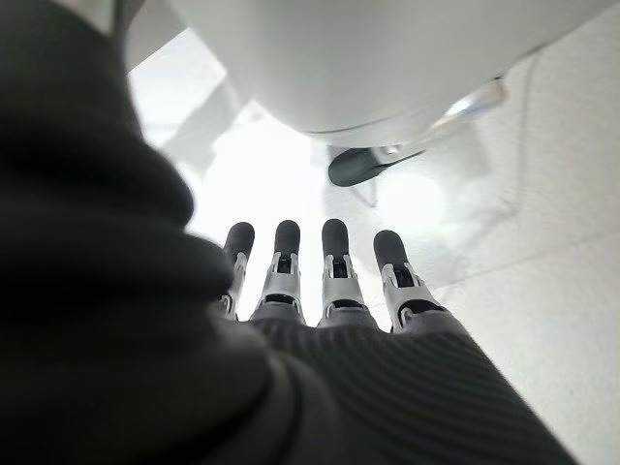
Prompt: Compare the depth of point 511,246 and point 208,232. Which is farther? Tell me briefly.
Response: Ranking point 511,246 and point 208,232 by depth, the farther comes out as point 208,232.

Prompt: please estimate depth for point 499,152
Tell me briefly.
Response: The range from the camera to point 499,152 is 46.7 cm.

Prompt: If I'm looking through this camera, how far away is point 196,126? Tell me briefly.
Response: In this image, the depth of point 196,126 is roughly 58.9 cm.

Prompt: Which of these is closer to the viewer: point 539,201 or point 195,50? Tell me briefly.
Response: Of the two, point 539,201 and point 195,50, the one nearest the camera is point 539,201.

